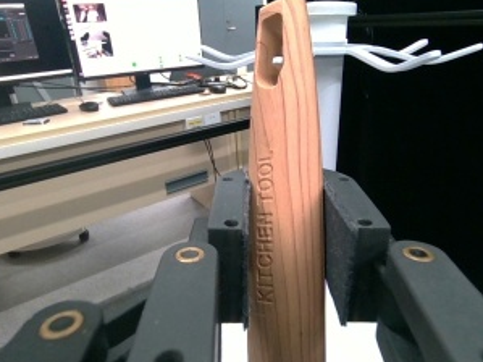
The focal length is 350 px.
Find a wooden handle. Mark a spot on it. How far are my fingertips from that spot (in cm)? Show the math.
Where the fingertips would meet: pixel (277, 199), depth ≈ 11.2 cm
Wooden handle: pixel (285, 164), depth ≈ 9.2 cm
Forward = object depth − fingertip depth = 9.2 − 11.2 = -2.0 cm
Right of the fingertips ≈ 0.0 cm
Down from the fingertips ≈ -1.1 cm
Distance = √(forward² + right² + down²) = √((-2.0)² + 0.0² + (-1.1)²) = 2.3 cm
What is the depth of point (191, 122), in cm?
144.9
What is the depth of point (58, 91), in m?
1.720
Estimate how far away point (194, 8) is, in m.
1.645
